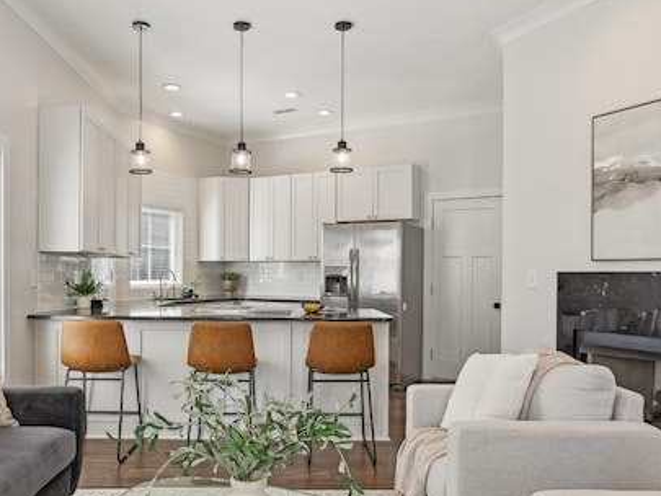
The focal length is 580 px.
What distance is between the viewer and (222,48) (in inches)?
182

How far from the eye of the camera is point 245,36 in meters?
4.44

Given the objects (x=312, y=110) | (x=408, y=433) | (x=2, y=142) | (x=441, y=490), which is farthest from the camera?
(x=312, y=110)

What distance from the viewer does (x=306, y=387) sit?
4158mm

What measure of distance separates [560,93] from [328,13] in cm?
164

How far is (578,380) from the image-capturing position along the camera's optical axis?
230cm

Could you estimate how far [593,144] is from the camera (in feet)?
12.5

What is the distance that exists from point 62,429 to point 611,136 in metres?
3.46

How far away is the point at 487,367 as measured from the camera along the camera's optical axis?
8.77ft

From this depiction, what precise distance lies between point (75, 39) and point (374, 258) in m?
3.56

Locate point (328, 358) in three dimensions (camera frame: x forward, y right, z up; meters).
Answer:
(3.77, -0.02, -0.72)

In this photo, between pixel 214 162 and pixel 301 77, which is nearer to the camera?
pixel 301 77

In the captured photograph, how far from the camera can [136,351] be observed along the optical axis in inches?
161

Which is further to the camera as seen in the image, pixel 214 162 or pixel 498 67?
pixel 214 162

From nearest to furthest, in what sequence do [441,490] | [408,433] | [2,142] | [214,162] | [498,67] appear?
1. [441,490]
2. [408,433]
3. [2,142]
4. [498,67]
5. [214,162]

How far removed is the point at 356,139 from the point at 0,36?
13.8 ft

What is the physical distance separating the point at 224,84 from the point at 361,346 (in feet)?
9.97

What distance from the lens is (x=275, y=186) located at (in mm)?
7105

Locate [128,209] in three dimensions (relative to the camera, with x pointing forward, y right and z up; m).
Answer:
(5.31, -1.91, 0.36)

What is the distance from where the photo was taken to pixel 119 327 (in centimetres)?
370

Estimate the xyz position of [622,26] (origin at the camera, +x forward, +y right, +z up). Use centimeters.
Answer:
(371, 172, 131)

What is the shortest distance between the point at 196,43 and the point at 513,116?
2452mm

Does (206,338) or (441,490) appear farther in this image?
(206,338)
